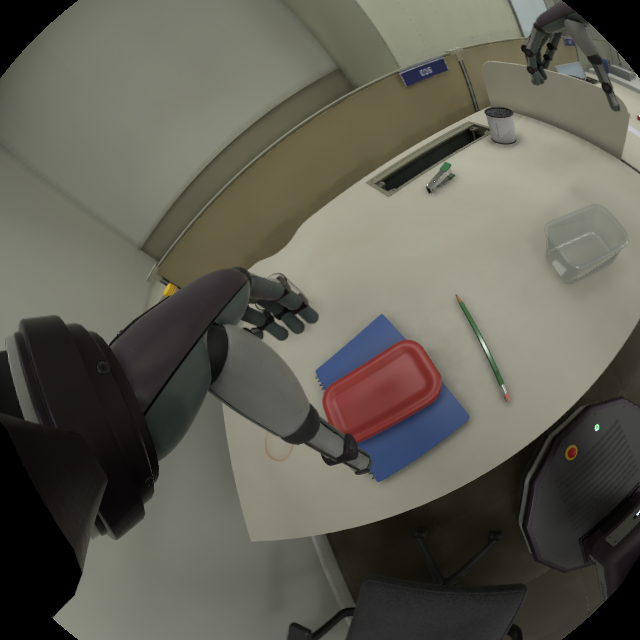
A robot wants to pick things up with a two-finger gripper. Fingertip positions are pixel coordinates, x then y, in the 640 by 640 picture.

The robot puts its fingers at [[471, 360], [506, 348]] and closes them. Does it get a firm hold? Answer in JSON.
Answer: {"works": true}

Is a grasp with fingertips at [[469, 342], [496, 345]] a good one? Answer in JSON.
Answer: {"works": false, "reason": "slips"}

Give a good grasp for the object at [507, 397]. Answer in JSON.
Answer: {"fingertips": [[472, 351], [494, 339]]}

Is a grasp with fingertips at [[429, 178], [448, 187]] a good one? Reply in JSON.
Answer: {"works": true}

